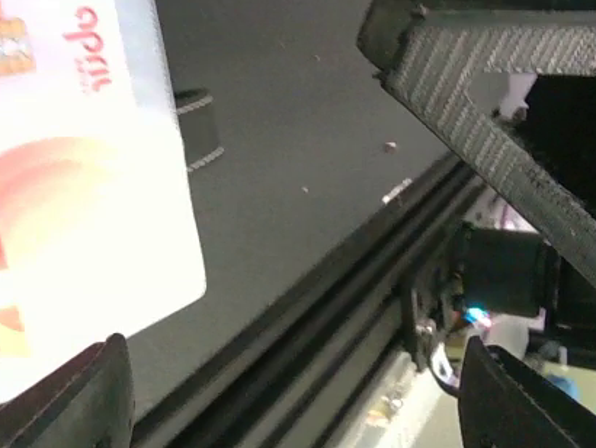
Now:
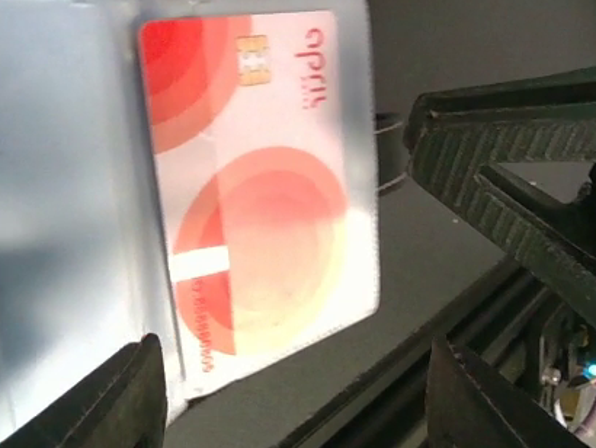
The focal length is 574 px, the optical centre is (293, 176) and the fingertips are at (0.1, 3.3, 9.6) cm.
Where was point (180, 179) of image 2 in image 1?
out of view
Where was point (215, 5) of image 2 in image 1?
out of view
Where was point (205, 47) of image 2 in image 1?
out of view
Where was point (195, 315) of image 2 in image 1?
out of view
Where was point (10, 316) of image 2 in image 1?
out of view
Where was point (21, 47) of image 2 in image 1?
out of view
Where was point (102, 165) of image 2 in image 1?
out of view
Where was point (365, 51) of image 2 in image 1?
[151, 28]
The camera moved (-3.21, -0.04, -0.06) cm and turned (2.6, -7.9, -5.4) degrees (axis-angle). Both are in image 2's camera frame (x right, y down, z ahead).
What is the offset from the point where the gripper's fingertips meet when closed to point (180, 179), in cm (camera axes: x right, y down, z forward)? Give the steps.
In image 1: out of view, so can't triangulate
Estimated depth: about 12.2 cm
Right of the camera = (x - centre x) * depth / focal length = (180 - 293) * 12.2 / 574 = -2.4 cm
Down from the camera = (y - centre y) * depth / focal length = (179 - 176) * 12.2 / 574 = 0.1 cm
From the fingertips = (right, down, depth) - fingertips = (-2.4, 0.1, 12.2) - (0.1, 3.3, 9.6) = (-2.5, -3.2, 2.6) cm
If I closed now, would that point be between the fingertips? no
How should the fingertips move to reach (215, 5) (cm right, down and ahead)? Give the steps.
In image 1: out of view, so can't triangulate
Estimated depth: about 12.5 cm
Right of the camera = (x - centre x) * depth / focal length = (215 - 293) * 12.5 / 574 = -1.7 cm
Down from the camera = (y - centre y) * depth / focal length = (5 - 176) * 12.5 / 574 = -3.7 cm
From the fingertips = (right, down, depth) - fingertips = (-1.7, -3.7, 12.5) - (0.1, 3.3, 9.6) = (-1.8, -7.0, 2.9) cm
If I closed now, would that point be between the fingertips? no
